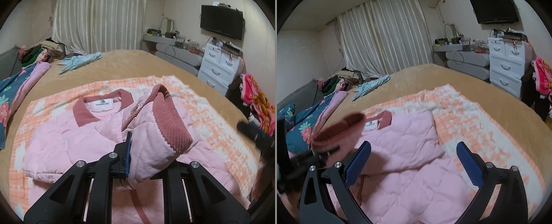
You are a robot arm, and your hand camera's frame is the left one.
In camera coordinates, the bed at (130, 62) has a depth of 908 millimeters.
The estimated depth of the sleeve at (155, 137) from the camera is 68 millimeters.
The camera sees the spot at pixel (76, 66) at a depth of 786 millimeters.
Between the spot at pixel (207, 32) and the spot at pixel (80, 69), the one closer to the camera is the spot at pixel (80, 69).
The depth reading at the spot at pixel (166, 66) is 870 millimeters.
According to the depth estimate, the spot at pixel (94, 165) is 69 millimeters from the camera.
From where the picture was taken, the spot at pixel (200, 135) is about 306 millimeters away.
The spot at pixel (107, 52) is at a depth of 1275 millimeters.
